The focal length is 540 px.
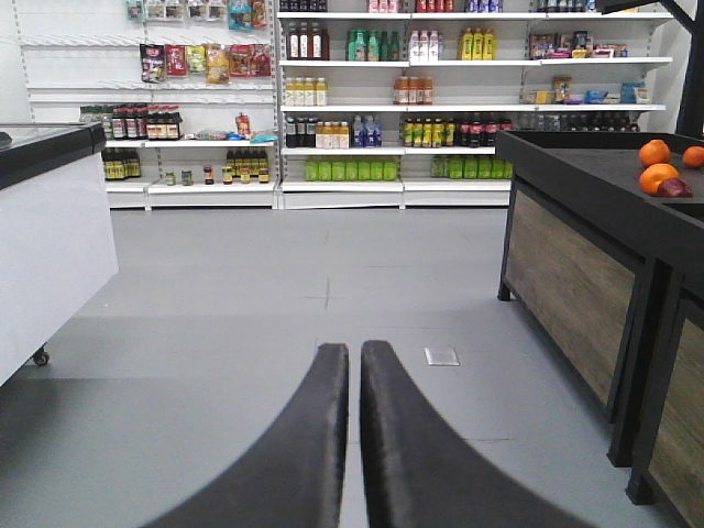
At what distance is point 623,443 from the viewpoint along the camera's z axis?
142.5 cm

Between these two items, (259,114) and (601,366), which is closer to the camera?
(601,366)

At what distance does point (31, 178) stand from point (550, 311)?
1631mm

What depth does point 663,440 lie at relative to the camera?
1206 mm

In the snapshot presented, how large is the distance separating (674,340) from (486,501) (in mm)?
1298

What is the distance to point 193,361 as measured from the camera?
1.966 meters

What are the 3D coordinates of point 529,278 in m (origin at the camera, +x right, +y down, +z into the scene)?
(0.698, 0.129, 2.103)

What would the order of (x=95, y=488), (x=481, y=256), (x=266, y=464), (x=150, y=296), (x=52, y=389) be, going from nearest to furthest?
(x=266, y=464), (x=95, y=488), (x=52, y=389), (x=150, y=296), (x=481, y=256)

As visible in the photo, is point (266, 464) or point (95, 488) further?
point (95, 488)

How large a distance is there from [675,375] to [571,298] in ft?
1.881

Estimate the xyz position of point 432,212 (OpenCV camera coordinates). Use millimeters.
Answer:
(600, -234, 3870)

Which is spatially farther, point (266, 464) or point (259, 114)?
point (259, 114)

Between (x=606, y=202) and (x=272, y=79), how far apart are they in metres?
3.160

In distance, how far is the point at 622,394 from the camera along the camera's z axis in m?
1.417

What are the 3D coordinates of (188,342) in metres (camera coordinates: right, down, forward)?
(-0.614, 0.373, 2.098)

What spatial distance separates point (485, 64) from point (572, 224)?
2450 mm

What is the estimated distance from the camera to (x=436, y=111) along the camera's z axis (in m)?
4.044

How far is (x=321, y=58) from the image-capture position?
378.6 cm

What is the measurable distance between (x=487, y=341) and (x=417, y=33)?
2473 mm

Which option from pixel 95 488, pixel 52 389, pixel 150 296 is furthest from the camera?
pixel 150 296

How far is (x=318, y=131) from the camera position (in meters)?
3.913

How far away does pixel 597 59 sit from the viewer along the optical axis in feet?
12.418

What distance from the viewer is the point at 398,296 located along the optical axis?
8.248ft
